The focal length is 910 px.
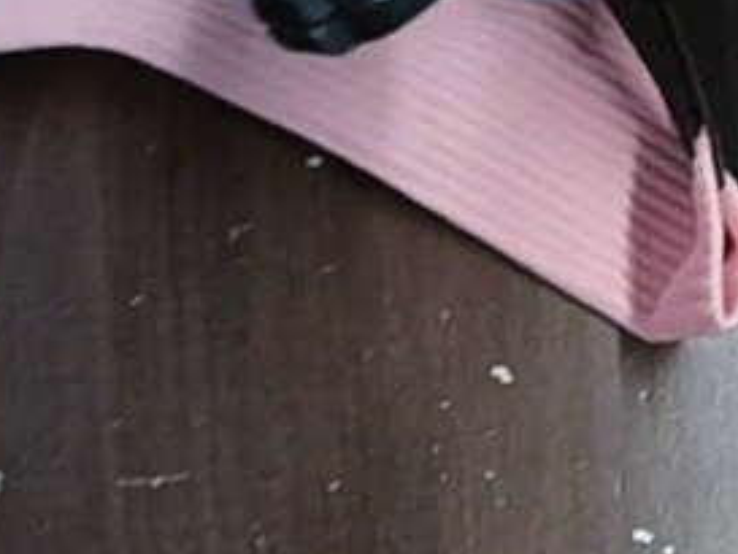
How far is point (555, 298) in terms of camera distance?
0.711 feet

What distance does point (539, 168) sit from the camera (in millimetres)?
220

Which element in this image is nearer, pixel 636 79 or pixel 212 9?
pixel 636 79

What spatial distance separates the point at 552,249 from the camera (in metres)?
0.217

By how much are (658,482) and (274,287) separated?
0.342 ft

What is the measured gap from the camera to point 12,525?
21.6 centimetres

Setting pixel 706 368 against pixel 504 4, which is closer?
pixel 706 368

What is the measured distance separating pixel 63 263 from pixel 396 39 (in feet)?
0.344

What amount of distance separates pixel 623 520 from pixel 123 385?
12.6 centimetres

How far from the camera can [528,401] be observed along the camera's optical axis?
21.1cm

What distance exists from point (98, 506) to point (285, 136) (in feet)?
0.348

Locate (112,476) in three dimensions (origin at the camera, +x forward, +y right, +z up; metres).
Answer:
(0.216, -0.064, -0.049)

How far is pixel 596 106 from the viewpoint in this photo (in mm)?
221

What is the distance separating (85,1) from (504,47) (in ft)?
0.389

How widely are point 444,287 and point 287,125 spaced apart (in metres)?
0.059

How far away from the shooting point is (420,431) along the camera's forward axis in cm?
21.1

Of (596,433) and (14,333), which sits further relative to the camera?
(14,333)

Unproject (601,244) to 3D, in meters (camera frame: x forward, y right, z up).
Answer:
(0.216, 0.056, 0.008)

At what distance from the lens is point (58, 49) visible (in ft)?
0.836

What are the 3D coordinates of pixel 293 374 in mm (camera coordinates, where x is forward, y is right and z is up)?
(219, -18, -23)

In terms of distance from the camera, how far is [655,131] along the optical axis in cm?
21.9
